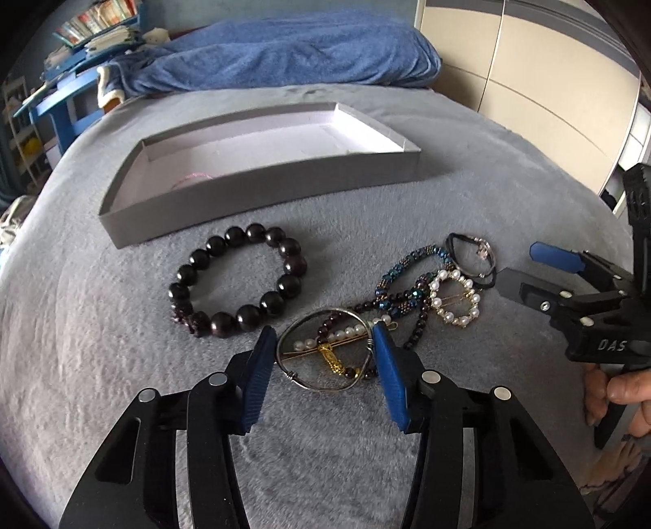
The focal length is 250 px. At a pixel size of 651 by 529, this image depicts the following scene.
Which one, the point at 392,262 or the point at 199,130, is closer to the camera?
the point at 392,262

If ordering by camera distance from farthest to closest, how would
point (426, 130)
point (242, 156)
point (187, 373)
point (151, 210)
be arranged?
point (426, 130) > point (242, 156) > point (151, 210) > point (187, 373)

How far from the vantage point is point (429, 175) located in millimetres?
260

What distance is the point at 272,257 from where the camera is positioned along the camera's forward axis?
0.163 meters

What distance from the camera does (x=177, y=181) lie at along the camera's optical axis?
220 mm

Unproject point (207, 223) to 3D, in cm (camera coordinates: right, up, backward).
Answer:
(-9.3, 3.6, -18.0)

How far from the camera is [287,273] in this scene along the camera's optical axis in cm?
14.5

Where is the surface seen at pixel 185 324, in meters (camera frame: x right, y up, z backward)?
(-0.081, -0.032, -0.126)

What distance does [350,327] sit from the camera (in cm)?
13.0

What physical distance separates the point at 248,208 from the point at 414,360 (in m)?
0.161

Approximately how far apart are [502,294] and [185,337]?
0.190 m

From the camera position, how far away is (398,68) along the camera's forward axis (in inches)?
27.76

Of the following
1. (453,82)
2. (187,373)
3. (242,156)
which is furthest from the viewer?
(453,82)

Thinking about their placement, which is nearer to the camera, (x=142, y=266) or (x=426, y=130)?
(x=142, y=266)

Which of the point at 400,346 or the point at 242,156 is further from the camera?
the point at 242,156

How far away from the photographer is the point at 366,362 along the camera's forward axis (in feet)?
0.386

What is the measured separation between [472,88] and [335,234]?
66.37 inches

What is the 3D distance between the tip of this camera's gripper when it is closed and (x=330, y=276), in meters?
0.040

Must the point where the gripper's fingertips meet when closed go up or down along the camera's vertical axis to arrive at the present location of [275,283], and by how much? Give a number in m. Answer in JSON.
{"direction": "up", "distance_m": 0.026}

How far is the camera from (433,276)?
0.510ft

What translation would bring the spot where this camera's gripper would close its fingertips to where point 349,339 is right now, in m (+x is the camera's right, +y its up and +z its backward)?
(0.012, -0.002, 0.004)

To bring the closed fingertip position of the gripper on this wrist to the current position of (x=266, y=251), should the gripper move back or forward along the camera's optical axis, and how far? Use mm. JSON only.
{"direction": "forward", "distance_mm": 36}

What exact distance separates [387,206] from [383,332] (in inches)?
5.25

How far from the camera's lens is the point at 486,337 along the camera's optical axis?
0.429ft

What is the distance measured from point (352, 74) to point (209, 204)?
2.950 feet

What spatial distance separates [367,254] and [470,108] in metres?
1.657

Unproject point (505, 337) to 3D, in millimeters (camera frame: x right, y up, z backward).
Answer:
(118, -45, -130)
